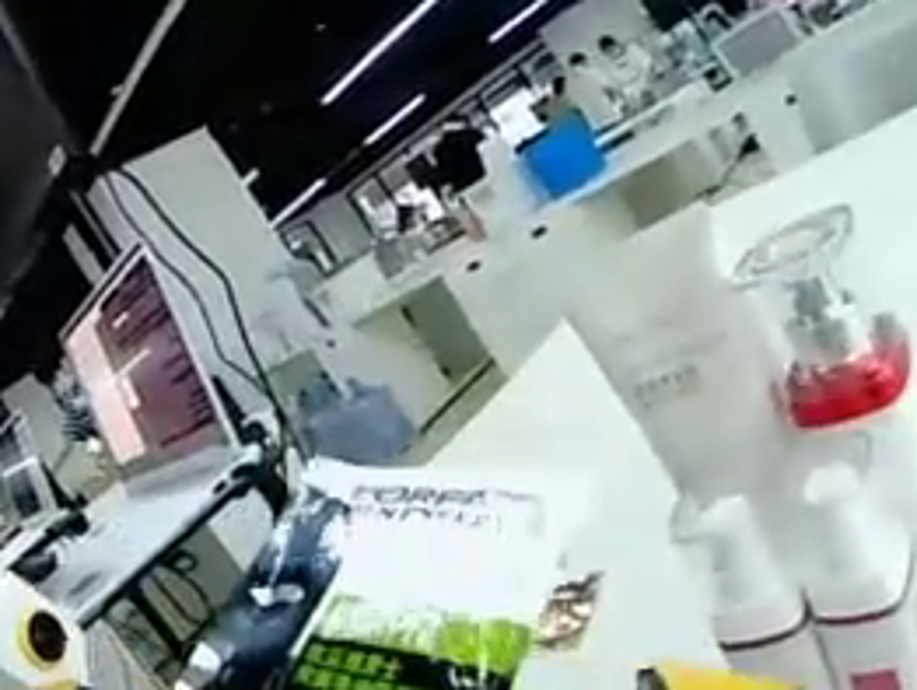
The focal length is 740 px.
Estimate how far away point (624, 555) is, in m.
0.40
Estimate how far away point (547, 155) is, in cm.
291.7
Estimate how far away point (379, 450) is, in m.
3.75
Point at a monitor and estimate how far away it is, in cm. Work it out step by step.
Pixel: (127, 345)
Edges: (97, 287), (179, 461)
Size in pixels = sqrt((179 - 97)**2 + (461 - 287)**2) = 192 px
Real size ~ 22.3 cm
Depth = focal length * real size / size in pixels = 740 * 22.3 / 192 = 85.9 cm
